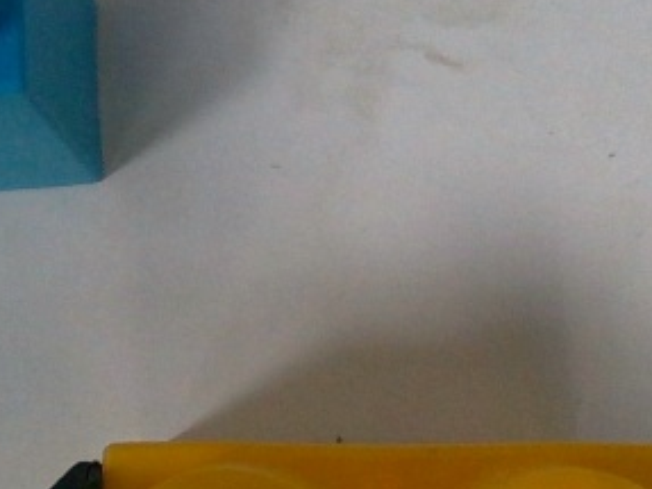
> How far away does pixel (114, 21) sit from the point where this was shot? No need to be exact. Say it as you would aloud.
fifteen centimetres
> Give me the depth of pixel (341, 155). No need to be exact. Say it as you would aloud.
fifteen centimetres
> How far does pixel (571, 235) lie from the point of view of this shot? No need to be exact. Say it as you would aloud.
fourteen centimetres
